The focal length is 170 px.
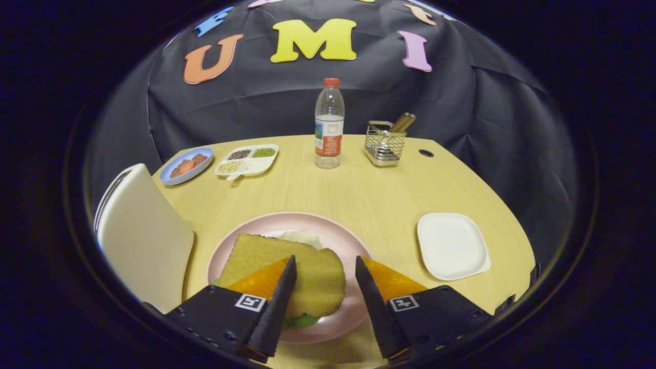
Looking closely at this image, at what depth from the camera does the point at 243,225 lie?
0.691 ft

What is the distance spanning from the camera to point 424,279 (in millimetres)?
165

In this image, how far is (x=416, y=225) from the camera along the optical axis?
249mm

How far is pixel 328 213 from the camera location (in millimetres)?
274

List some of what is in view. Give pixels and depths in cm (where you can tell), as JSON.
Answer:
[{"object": "clear water bottle", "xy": [328, 125]}, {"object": "blue bowl", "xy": [185, 164]}, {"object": "paler leaf", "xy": [302, 236], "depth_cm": 21.8}, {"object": "wire basket", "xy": [384, 143]}, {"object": "white square tray", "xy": [450, 246], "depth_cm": 20.3}, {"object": "pink plate", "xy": [348, 240], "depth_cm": 20.7}]

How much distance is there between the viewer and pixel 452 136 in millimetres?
722

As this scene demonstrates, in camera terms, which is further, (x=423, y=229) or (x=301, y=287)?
(x=423, y=229)

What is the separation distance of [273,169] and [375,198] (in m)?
0.258

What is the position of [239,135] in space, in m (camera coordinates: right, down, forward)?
(-0.416, -0.271, 0.614)

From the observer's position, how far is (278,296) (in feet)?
0.246

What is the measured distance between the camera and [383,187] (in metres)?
0.338

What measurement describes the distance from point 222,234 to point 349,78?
745 millimetres

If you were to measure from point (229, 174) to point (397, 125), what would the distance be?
40.4 centimetres

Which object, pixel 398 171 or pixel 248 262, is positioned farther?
pixel 398 171

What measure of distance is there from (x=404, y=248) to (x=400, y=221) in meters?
0.060

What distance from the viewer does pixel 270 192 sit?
314mm

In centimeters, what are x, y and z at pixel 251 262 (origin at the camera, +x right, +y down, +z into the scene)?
(-8.1, 8.6, 13.5)
